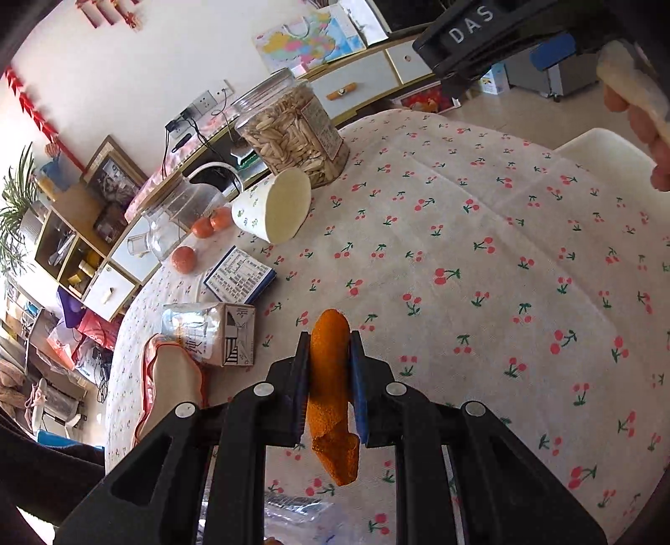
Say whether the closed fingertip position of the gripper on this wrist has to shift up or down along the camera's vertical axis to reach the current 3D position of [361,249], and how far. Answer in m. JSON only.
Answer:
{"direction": "up", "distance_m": 0.058}

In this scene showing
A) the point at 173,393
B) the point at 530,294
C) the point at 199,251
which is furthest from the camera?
the point at 199,251

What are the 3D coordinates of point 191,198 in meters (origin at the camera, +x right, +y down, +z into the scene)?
(-0.186, -0.106, 0.300)

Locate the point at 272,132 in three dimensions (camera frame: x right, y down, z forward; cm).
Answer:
(-6.7, -16.8, 26.0)

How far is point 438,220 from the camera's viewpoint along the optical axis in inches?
7.34

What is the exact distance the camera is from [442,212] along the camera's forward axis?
0.188 m

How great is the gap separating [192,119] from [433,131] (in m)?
1.069

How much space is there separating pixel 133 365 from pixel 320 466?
0.361 metres

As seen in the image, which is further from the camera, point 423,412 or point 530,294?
point 530,294

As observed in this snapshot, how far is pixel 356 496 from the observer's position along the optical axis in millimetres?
102

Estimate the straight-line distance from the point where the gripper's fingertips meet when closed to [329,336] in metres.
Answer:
0.026

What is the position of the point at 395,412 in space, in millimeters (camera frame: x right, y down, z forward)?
(20, 41, 69)

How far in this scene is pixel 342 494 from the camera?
106mm

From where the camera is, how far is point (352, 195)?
261 millimetres

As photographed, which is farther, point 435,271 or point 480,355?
point 435,271

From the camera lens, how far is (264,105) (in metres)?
0.235

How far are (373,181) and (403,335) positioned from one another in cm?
17.3

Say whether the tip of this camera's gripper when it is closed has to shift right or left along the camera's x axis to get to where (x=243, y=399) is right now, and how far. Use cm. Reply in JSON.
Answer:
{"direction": "left", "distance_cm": 2.6}

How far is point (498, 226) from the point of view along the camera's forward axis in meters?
0.154

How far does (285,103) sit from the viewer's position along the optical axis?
238 mm

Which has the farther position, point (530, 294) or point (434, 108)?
point (434, 108)

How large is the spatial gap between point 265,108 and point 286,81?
41 millimetres

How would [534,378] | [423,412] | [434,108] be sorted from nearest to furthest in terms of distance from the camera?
[423,412] < [534,378] < [434,108]

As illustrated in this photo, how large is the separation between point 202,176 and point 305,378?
40.71 inches

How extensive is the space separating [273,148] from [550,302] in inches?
12.02

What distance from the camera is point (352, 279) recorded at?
19.6 centimetres

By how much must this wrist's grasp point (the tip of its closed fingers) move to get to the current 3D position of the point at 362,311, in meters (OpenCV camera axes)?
(0.022, -0.012, 0.044)
